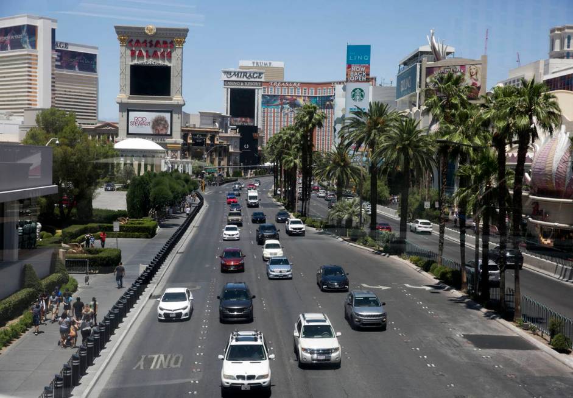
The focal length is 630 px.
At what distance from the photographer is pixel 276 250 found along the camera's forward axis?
1825 inches

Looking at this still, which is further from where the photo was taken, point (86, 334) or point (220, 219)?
point (220, 219)

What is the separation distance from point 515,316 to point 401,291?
25.3ft

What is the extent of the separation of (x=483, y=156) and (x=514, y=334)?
36.2 feet

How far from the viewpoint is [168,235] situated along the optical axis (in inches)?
2470

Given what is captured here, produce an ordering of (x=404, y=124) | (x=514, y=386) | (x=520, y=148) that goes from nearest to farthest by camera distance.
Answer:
1. (x=514, y=386)
2. (x=520, y=148)
3. (x=404, y=124)

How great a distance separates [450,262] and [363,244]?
48.6ft

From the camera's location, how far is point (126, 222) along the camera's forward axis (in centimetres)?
6134

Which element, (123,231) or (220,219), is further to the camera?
(220,219)

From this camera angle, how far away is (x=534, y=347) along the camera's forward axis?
2500 cm

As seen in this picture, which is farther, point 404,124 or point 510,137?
point 404,124

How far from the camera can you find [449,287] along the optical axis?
3734 centimetres

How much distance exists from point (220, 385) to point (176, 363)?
9.09 ft

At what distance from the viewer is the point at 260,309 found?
30625 millimetres

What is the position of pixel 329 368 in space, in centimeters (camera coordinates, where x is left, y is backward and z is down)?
(-144, -2122, 572)

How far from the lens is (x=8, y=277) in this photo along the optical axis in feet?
100

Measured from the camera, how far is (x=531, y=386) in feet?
64.3

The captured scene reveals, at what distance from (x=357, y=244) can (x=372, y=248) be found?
2.70 m

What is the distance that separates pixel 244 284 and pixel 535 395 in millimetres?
15006

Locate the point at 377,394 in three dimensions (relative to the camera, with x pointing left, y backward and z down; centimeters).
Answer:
(-267, -1838, 572)

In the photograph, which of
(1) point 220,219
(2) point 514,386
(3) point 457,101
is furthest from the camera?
(1) point 220,219

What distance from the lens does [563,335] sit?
2433cm

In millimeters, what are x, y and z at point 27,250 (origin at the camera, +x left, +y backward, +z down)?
(14857, -35938, 2930)
